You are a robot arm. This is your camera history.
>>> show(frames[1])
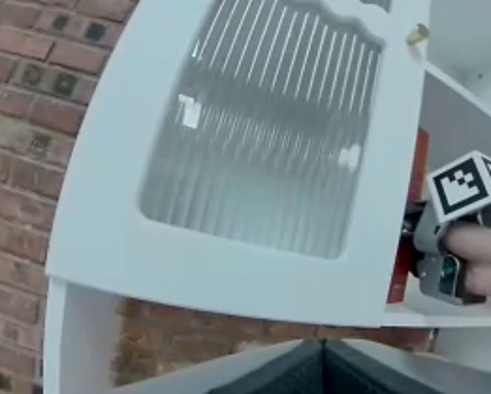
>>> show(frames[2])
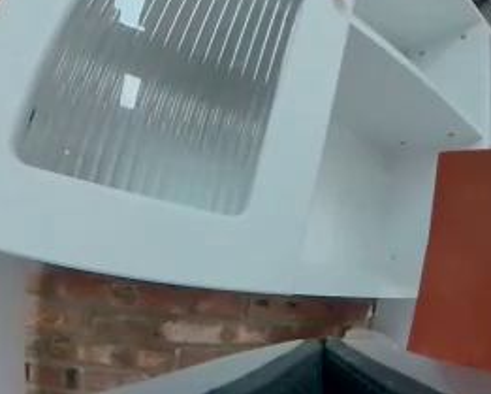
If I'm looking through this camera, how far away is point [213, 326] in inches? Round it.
21
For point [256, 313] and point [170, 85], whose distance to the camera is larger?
point [256, 313]
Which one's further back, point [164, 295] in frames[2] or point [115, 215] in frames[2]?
point [164, 295] in frames[2]
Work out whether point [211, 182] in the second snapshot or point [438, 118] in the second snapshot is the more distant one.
point [438, 118] in the second snapshot
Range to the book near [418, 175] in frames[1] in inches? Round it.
13
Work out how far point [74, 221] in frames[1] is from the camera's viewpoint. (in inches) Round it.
8
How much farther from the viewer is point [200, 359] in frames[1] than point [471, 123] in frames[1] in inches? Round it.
6
